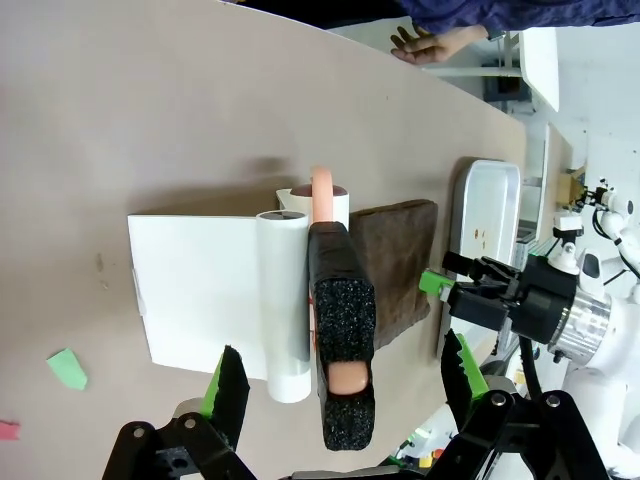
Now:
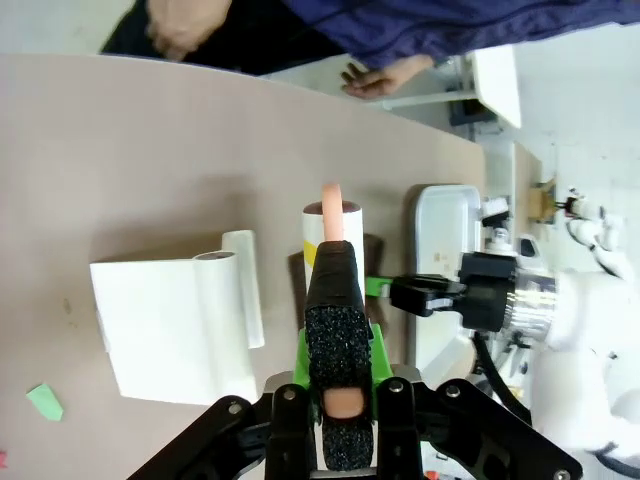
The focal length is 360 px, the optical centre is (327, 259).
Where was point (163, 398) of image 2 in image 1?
[201, 368]
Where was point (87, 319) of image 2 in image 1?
[121, 278]
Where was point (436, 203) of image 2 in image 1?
[481, 178]
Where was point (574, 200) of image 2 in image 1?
[603, 191]
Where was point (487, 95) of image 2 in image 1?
[531, 75]
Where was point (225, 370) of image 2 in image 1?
[280, 343]
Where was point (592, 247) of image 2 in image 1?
[617, 240]
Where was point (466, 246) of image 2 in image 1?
[503, 226]
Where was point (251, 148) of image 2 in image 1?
[309, 102]
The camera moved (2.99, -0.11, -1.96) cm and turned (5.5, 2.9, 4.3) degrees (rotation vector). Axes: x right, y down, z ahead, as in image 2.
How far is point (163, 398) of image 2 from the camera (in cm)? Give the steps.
Same point in image 1: (201, 368)
Lens distortion: too large to triangulate
Depth: about 22.6 cm
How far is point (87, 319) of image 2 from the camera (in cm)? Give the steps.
Same point in image 1: (121, 278)
Lens distortion: too large to triangulate
Depth: about 21.0 cm
